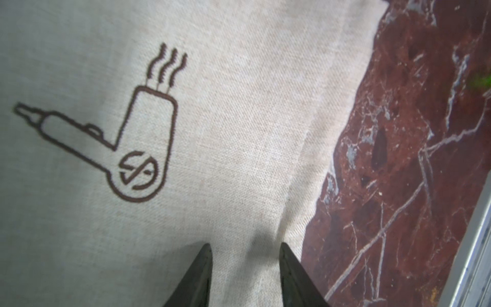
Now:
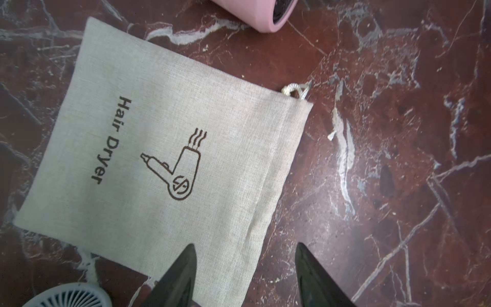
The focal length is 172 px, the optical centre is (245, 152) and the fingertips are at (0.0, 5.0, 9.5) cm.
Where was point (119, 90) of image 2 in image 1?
out of view
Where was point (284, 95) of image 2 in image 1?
out of view
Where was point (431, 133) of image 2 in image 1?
[433, 92]
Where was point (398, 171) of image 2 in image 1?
[394, 138]
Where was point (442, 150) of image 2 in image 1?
[438, 117]
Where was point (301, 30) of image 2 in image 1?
out of view
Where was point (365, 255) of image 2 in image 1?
[341, 249]
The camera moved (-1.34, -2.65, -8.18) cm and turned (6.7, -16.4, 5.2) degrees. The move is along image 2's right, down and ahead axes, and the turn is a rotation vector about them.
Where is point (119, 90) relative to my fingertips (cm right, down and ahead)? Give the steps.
In image 1: out of view, so can't triangulate
Estimated depth ≈ 18.5 cm
Right of the camera ≈ -13.6 cm
Down from the camera ≈ -6.3 cm
From the fingertips = (right, down, depth) − fingertips = (-13.6, -6.3, 18.5) − (0.0, 5.0, 9.5) = (-13.6, -11.3, 9.0) cm
Is that point where the fingertips would close? no
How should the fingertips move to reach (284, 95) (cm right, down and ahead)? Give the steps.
In image 1: out of view, so can't triangulate
Estimated depth ≈ 17.3 cm
Right of the camera ≈ 4.0 cm
Down from the camera ≈ -5.4 cm
From the fingertips = (right, down, depth) − fingertips = (4.0, -5.4, 17.3) − (0.0, 5.0, 9.5) = (4.0, -10.4, 7.8) cm
Is that point where the fingertips would close? no
